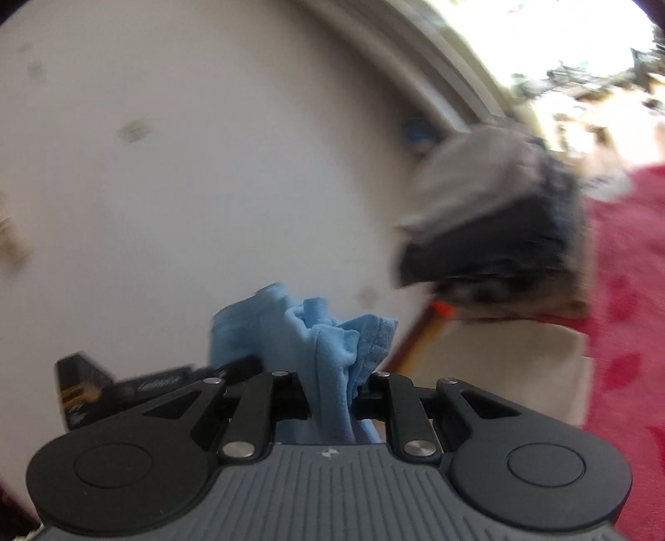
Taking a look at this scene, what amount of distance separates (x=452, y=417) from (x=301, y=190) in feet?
3.703

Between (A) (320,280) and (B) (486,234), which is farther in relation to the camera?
(A) (320,280)

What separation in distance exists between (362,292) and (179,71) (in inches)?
46.39

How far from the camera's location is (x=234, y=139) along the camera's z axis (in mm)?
997

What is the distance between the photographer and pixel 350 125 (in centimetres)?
123.5

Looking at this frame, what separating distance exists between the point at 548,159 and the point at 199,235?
0.954 metres

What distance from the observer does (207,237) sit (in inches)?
37.20

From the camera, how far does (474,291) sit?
40.3 centimetres

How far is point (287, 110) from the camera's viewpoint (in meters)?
1.102

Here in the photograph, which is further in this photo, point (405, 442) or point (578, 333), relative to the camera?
point (578, 333)

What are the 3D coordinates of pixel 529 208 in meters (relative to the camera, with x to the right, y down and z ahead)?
(0.205, -0.081, 0.276)

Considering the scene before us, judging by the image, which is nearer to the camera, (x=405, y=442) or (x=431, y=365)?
(x=405, y=442)

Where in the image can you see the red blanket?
(624, 291)

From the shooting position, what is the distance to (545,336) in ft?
0.934

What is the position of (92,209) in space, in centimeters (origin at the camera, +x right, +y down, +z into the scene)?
(-79.2, -24.4, 74.9)

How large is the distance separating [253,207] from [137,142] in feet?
1.654

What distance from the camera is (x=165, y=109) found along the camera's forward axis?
0.870 metres

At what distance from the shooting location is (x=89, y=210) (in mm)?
744
